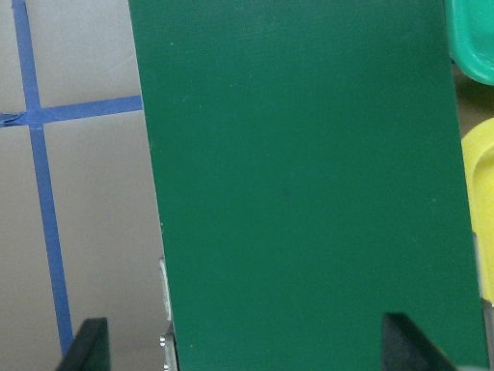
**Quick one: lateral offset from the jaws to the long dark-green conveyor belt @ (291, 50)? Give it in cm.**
It comes to 2.8cm right.

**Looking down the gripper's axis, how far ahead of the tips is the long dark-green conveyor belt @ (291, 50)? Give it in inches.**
Roughly 2.7in.

